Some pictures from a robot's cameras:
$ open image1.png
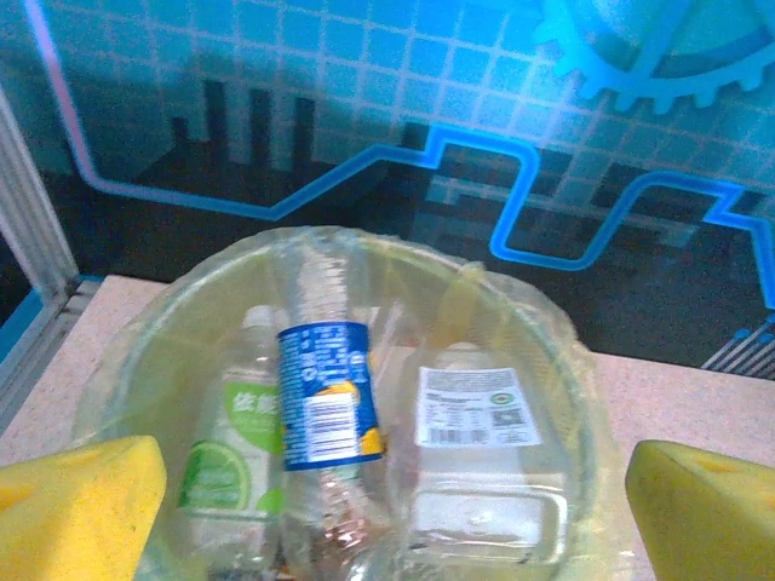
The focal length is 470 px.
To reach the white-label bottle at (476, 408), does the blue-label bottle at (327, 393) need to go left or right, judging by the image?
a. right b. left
a
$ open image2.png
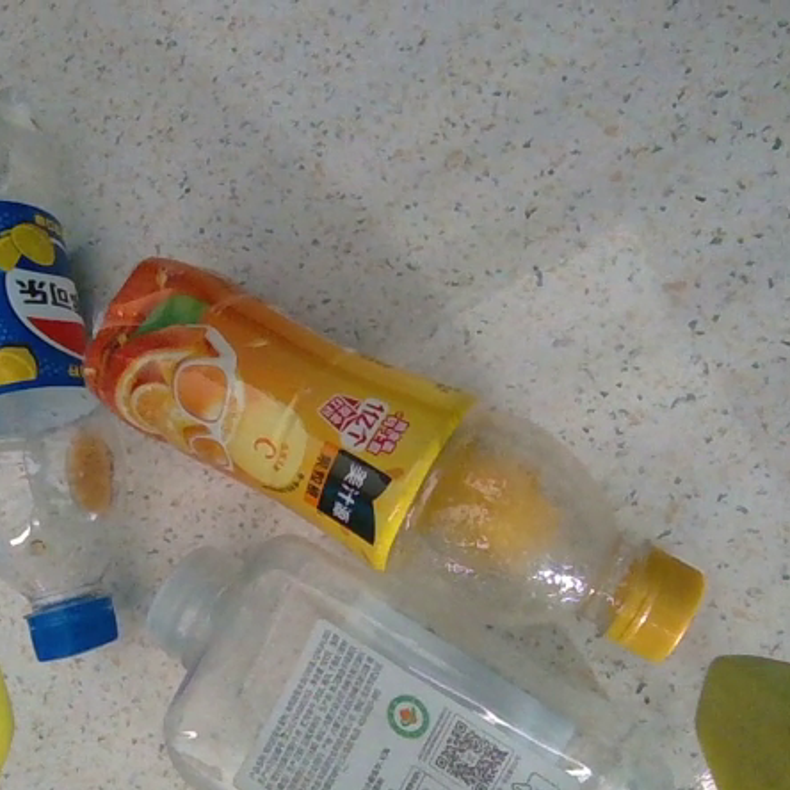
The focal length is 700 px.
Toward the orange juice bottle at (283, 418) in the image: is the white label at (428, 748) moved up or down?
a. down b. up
b
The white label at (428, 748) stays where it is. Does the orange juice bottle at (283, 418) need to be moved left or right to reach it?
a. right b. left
a
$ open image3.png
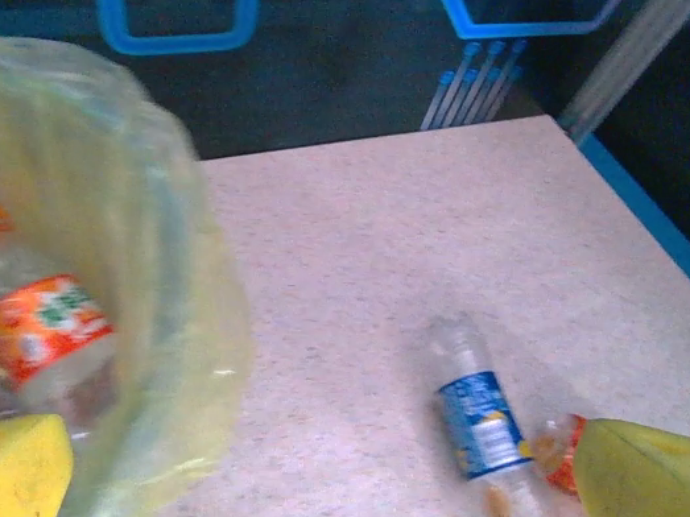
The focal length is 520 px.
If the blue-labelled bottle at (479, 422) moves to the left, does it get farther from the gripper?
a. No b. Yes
a
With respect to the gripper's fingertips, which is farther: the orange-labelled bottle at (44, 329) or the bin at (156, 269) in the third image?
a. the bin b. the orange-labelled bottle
b
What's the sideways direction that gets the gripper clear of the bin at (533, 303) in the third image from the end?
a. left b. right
a
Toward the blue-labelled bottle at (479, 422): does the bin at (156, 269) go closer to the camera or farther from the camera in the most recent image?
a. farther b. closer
a
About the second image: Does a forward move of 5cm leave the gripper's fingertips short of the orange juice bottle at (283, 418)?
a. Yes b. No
a
